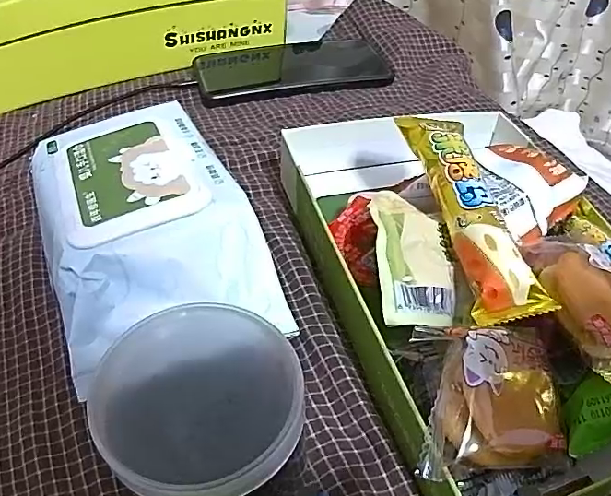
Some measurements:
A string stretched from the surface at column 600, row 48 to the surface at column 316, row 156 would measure 0.709 meters.
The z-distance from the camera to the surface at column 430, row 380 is 0.216 meters.
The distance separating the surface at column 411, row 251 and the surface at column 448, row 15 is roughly 0.542 meters.
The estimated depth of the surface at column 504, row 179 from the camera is 0.267 meters.
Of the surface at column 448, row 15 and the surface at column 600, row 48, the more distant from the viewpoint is the surface at column 600, row 48.
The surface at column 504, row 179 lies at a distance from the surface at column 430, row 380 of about 0.112 meters.
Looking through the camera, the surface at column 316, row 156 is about 0.339 meters away.
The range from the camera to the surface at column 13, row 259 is 0.295 meters.
